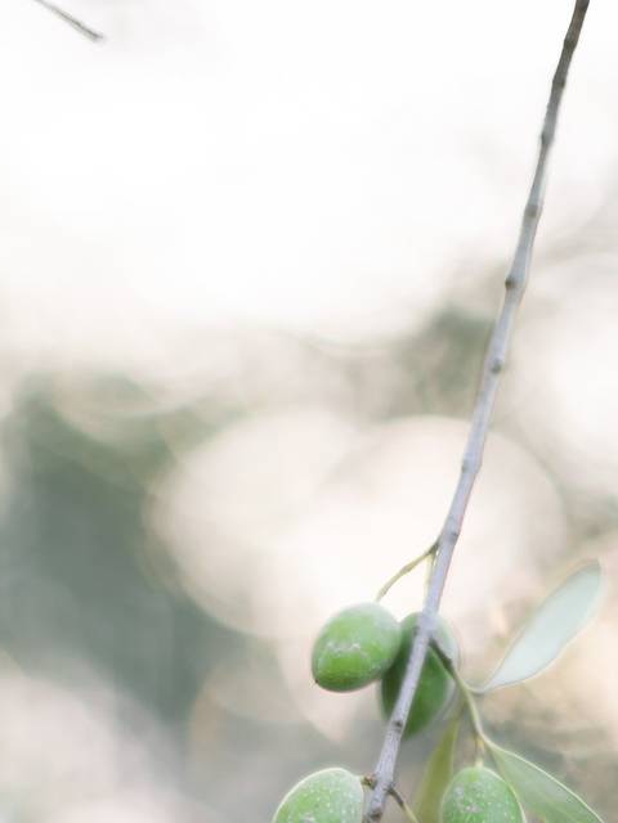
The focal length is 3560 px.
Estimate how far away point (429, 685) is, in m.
0.682
